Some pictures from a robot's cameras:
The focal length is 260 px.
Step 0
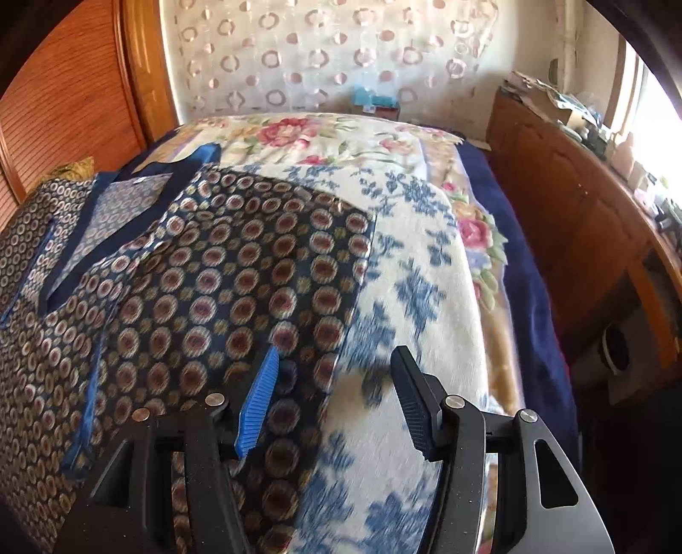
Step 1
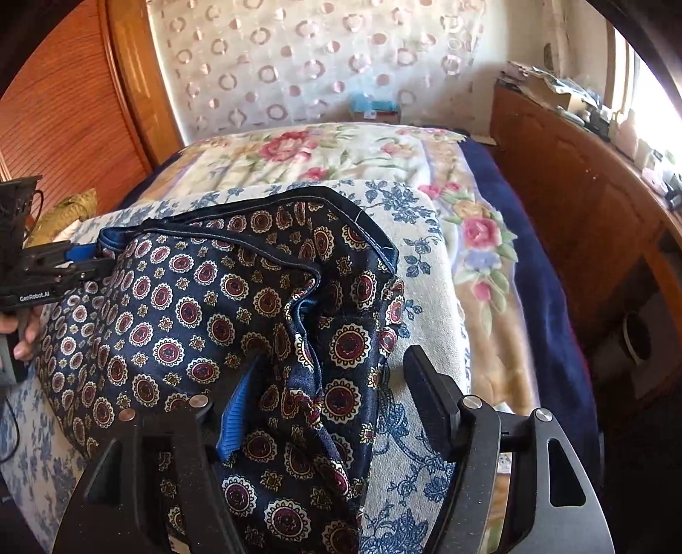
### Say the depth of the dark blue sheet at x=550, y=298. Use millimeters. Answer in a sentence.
Relative to the camera, the dark blue sheet at x=550, y=298 sits at a depth of 407 mm.

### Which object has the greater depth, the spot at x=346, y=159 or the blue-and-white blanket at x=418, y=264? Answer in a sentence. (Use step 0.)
For the spot at x=346, y=159 versus the blue-and-white blanket at x=418, y=264, the deeper object is the spot at x=346, y=159.

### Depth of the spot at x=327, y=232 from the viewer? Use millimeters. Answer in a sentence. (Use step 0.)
The estimated depth of the spot at x=327, y=232 from the camera is 164 mm.

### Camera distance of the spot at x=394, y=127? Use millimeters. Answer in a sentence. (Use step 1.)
From the look of it, the spot at x=394, y=127 is 1026 mm from the camera.

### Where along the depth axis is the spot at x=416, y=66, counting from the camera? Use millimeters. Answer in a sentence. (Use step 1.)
The range from the camera to the spot at x=416, y=66 is 1209 mm.

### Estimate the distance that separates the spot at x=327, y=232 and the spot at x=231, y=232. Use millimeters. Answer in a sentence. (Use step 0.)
The distance of the spot at x=327, y=232 from the spot at x=231, y=232 is about 67 mm.

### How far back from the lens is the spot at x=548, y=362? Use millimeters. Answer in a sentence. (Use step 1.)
The spot at x=548, y=362 is at a depth of 324 mm.

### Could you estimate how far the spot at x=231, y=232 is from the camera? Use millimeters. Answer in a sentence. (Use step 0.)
The distance between the lens and the spot at x=231, y=232 is 169 mm.

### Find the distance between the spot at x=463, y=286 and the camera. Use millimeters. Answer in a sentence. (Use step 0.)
Seen from the camera, the spot at x=463, y=286 lies at a depth of 152 mm.

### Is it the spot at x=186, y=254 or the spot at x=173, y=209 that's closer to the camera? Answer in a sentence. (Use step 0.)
The spot at x=186, y=254 and the spot at x=173, y=209 differ in depth, and the closer of them is the spot at x=186, y=254.

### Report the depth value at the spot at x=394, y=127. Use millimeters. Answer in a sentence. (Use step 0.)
The distance between the camera and the spot at x=394, y=127 comes out to 990 mm.

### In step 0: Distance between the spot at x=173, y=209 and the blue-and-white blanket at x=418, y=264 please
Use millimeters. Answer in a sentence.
The segment joining the spot at x=173, y=209 and the blue-and-white blanket at x=418, y=264 has a length of 190 mm.

